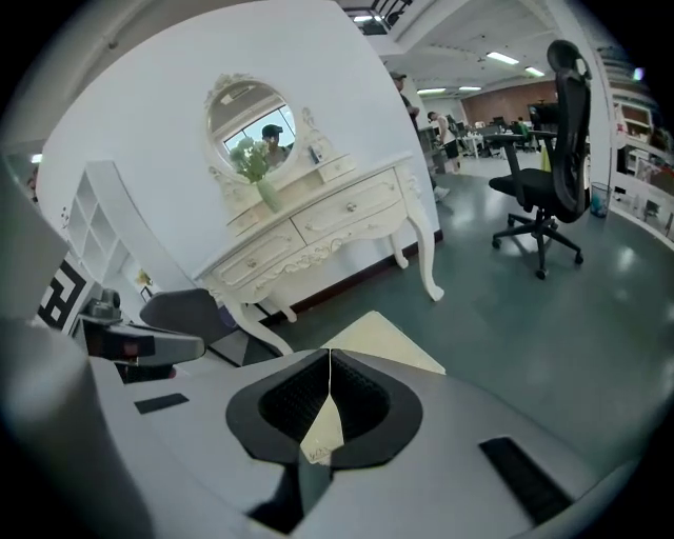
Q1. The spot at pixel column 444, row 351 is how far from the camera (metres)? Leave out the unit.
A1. 0.58

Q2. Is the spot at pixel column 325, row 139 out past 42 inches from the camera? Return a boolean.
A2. false

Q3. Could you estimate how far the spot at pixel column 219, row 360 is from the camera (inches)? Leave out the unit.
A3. 33

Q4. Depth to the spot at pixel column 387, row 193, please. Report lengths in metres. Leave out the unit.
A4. 0.50

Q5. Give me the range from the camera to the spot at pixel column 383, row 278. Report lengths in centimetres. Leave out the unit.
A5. 112

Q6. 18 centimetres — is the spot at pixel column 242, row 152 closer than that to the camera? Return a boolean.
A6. false

